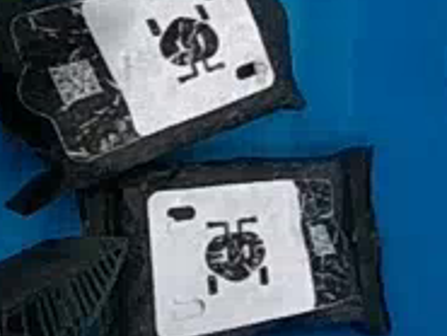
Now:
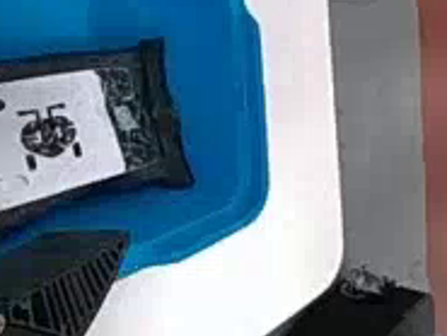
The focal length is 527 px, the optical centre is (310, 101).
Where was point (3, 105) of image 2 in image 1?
[193, 213]
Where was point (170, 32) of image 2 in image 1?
[381, 141]
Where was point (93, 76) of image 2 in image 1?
[291, 186]
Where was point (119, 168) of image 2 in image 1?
[308, 302]
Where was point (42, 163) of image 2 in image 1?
[224, 287]
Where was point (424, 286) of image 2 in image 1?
out of view
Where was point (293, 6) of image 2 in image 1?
out of view
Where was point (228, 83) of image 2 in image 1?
out of view
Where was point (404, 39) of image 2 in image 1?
out of view
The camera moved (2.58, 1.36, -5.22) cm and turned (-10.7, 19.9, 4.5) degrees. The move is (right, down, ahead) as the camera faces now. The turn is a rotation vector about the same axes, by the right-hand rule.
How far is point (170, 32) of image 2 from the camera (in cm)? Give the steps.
Same point in image 1: (381, 141)
Lens distortion: small
With the camera's turn undone = (381, 141) rotated by (10.7, -19.9, -4.5) degrees = (194, 43)
Parallax in x = 194 − 170 = 24 px
Pixels from centre = 194 − 310 = -116 px
Depth = (focal length × move right − pixels from centre × move ahead) / parallax = (527 × 2.58 − (-116) × (-5.22)) / 24 = (1359.66 − 605.52) / 24 = 754.14 / 24 = 31.4 cm
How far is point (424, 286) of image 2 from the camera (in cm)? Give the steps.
Same point in image 1: out of view, so can't triangulate
Depth ≈ 252.0 cm
